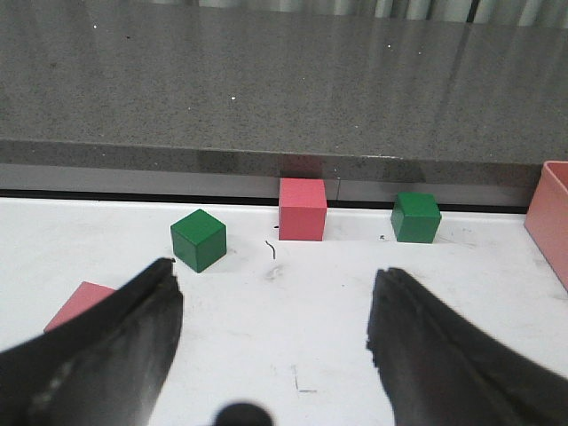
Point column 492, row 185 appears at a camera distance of 24.2 in.
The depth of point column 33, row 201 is 24.3 in.
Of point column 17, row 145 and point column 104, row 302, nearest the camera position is point column 104, row 302.
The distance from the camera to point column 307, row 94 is 28.3 in.
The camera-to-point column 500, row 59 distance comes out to 35.1 in.
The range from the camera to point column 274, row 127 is 24.7 in.
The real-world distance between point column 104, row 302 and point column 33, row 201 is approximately 24.3 in.
